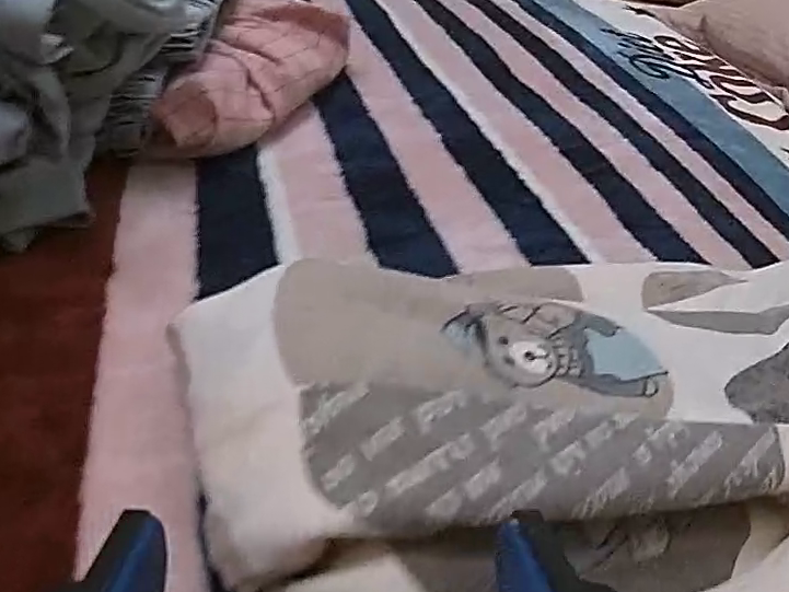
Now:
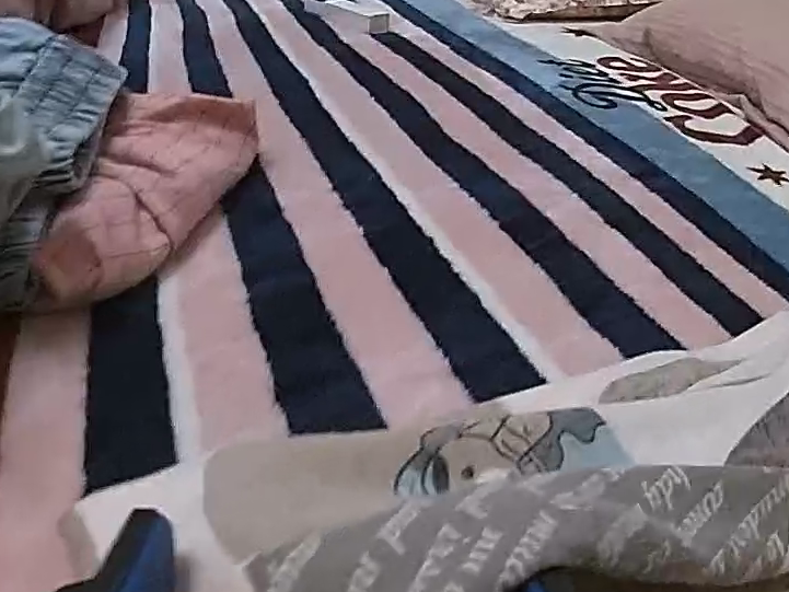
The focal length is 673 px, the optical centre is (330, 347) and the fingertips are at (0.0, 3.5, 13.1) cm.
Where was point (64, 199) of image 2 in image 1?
[181, 67]
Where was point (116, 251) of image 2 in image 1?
[230, 114]
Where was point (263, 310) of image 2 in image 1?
[354, 181]
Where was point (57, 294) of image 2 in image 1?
[174, 141]
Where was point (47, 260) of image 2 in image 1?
[168, 112]
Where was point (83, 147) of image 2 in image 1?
[203, 25]
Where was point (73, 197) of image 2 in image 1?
[191, 66]
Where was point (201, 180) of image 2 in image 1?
[302, 72]
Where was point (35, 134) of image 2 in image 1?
out of view
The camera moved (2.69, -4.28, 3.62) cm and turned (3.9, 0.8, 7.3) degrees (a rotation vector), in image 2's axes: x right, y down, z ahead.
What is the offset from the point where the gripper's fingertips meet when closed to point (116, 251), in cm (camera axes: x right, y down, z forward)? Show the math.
Match in image 1: (230, 114)
Lens distortion: small
Corrected for the turn = (230, 114) rotated by (-3.9, -0.8, -7.3) degrees = (197, 178)
Shift in x = 197 - 116 = 81 px
Pixels from centre = 197 - 330 = -133 px
Depth = (focal length * move right - pixels from centre * move ahead) / shift = (673 * 2.69 - (-133) * 3.62) / 81 = (1810.37 - (-481.46)) / 81 = 2291.83 / 81 = 28.3 cm
Right of the camera: about -9.4 cm
Down from the camera: about -4.2 cm
From the fingertips = (right, down, depth) - fingertips = (-9.4, -4.2, 28.3) - (0.0, 3.5, 13.1) = (-9.4, -7.7, 15.2) cm
If I closed now, would that point be between the fingertips? no
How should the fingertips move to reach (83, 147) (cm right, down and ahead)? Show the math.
Match in image 1: (203, 25)
Lens distortion: significant, but it mostly cancels in the depth
Corrected for the turn = (203, 25) rotated by (-3.9, -0.8, -7.3) degrees = (161, 97)
Shift in x = 161 - 83 = 78 px
Pixels from centre = 161 - 330 = -169 px
Depth = (focal length * move right - pixels from centre * move ahead) / shift = (673 * 2.69 - (-169) * 3.62) / 78 = (1810.37 - (-611.78)) / 78 = 2422.15 / 78 = 31.1 cm
Right of the camera: about -12.3 cm
Down from the camera: about -10.0 cm
From the fingertips = (right, down, depth) - fingertips = (-12.3, -10.0, 31.1) - (0.0, 3.5, 13.1) = (-12.3, -13.5, 18.0) cm
If I closed now, would that point be between the fingertips? no
